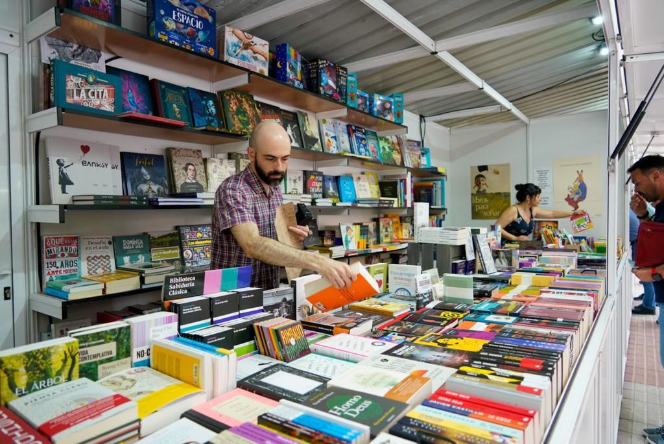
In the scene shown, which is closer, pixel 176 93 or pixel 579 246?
pixel 176 93

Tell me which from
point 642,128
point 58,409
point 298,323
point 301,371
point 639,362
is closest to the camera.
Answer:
point 58,409

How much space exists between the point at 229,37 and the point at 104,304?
2.01 metres

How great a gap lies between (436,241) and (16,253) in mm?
2624

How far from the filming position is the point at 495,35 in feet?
11.3

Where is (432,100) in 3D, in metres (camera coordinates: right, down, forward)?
(1.37, -1.67, 5.82)

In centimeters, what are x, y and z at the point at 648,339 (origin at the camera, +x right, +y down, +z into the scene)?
(370, 137, 497)

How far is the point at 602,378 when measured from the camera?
1898mm

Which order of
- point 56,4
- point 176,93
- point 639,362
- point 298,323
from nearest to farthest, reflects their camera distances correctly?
1. point 298,323
2. point 56,4
3. point 176,93
4. point 639,362

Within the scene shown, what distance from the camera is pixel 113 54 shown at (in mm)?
2697

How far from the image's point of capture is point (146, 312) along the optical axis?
2.53 m

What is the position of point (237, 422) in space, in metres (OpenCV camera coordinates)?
(-0.21, 0.46, 0.97)

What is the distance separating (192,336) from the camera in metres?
1.36

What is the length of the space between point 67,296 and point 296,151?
87.1 inches

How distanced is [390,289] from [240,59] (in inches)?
79.6

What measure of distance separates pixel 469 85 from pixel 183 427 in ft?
15.8

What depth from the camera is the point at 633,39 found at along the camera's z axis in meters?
2.28

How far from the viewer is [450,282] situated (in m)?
2.25

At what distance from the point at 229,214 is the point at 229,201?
70mm

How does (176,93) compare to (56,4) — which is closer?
(56,4)

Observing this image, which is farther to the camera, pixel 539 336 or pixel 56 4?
pixel 56 4

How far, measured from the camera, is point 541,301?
2152 millimetres

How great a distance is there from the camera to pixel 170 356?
1194 millimetres
